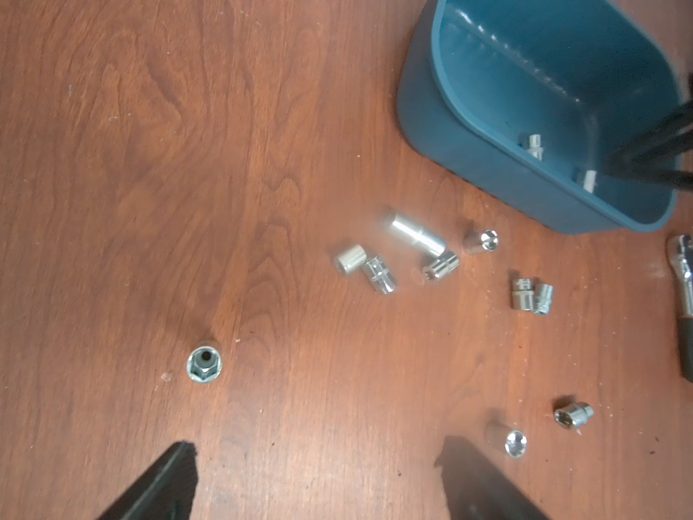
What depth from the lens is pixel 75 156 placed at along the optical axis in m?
0.181

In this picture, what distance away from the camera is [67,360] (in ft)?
0.550

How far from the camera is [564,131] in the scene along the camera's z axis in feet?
1.107

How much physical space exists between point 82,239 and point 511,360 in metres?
0.333

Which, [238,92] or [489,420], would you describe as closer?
[238,92]

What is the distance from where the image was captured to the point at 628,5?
0.416 m

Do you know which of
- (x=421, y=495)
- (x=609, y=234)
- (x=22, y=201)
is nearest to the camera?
(x=22, y=201)

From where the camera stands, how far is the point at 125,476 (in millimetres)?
171

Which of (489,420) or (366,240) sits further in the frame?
(489,420)

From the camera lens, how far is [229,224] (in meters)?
0.209

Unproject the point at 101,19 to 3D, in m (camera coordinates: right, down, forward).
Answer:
(-0.160, -0.146, 0.195)

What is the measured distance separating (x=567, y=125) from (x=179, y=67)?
36.3cm

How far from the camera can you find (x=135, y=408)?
177mm

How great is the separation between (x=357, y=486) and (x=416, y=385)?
79mm

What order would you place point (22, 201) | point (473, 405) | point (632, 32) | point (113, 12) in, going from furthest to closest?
1. point (632, 32)
2. point (473, 405)
3. point (113, 12)
4. point (22, 201)

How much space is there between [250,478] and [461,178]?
0.891ft

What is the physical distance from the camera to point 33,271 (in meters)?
0.167

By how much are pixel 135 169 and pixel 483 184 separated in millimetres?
257

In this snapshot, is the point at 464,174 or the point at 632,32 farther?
the point at 632,32

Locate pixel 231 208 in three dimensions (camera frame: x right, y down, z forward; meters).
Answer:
(-0.080, -0.033, 0.211)

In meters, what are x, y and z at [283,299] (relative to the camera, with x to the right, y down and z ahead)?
(-0.045, 0.027, 0.217)

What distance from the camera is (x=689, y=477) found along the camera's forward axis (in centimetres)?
34.9

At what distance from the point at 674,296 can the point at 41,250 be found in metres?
0.576
